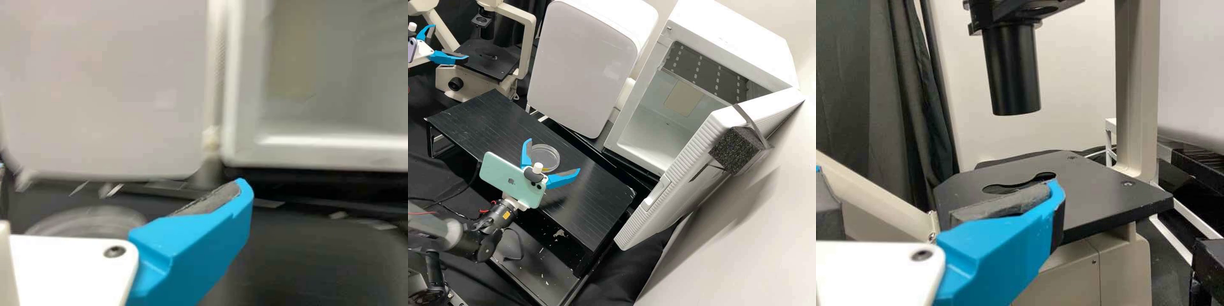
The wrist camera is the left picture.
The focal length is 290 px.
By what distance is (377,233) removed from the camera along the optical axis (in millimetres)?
293

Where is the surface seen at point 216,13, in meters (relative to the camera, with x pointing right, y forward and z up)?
(0.016, 0.346, 0.166)

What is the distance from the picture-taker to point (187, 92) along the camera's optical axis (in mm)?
365

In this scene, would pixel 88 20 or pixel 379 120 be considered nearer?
pixel 88 20

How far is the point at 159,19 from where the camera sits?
1.095 feet

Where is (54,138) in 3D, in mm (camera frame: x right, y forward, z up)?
(-198, 382, 18)

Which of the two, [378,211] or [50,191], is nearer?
[378,211]

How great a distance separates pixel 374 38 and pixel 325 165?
338mm

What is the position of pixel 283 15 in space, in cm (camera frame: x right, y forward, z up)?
(15.6, 56.4, 26.6)

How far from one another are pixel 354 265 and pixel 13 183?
1.419 feet

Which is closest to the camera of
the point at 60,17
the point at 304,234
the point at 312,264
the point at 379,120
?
the point at 312,264

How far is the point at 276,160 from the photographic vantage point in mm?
355

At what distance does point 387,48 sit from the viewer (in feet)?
1.660

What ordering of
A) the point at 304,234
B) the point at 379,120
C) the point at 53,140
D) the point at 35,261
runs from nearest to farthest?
the point at 35,261
the point at 304,234
the point at 53,140
the point at 379,120

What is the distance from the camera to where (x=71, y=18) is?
0.335m

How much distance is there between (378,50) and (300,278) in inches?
18.89

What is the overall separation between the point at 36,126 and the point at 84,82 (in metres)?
0.092

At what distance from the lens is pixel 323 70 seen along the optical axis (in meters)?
0.594

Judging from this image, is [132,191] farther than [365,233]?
Yes

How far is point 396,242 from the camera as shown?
27.9cm

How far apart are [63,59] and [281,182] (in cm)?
30.5

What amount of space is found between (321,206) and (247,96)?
0.517 ft

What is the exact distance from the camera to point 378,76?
530 mm
